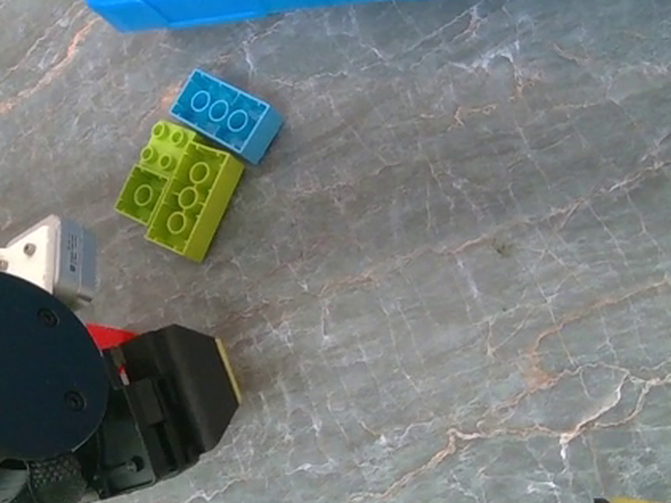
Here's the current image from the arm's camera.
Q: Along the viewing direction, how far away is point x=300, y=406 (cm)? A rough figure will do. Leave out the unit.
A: 32
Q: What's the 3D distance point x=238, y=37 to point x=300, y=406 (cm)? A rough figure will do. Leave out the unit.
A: 24
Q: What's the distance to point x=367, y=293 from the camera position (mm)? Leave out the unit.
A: 326
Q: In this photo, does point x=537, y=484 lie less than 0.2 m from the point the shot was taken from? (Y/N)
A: N
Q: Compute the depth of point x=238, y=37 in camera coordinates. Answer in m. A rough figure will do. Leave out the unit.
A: 0.40
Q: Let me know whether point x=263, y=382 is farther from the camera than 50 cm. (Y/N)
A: N
